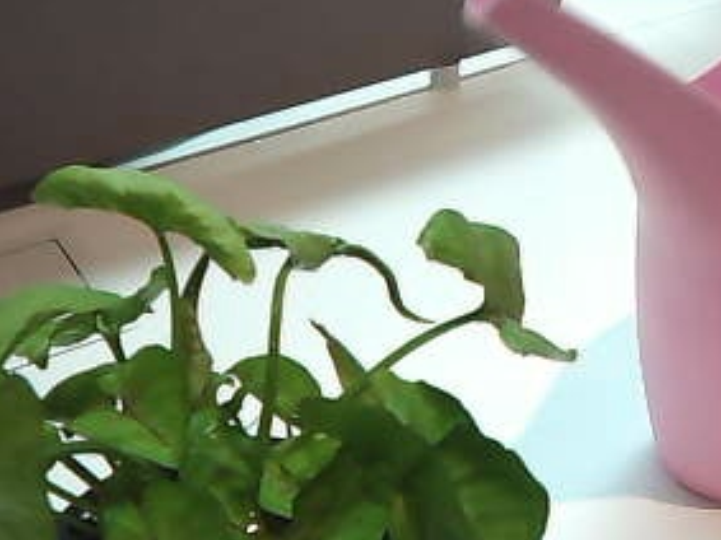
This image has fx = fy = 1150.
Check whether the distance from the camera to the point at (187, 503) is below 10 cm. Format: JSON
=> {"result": false}
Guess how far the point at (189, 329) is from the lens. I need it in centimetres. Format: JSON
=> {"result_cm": 32.6}
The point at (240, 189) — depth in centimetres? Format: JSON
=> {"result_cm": 79.7}
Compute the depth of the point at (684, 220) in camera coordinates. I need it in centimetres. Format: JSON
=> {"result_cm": 43.2}
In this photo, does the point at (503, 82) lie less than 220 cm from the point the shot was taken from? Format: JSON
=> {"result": true}
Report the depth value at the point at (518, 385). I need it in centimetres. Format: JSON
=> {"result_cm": 62.8}
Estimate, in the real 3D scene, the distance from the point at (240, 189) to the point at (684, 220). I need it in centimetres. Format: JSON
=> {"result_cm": 41.8}
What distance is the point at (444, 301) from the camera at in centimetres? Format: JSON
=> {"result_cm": 69.3}
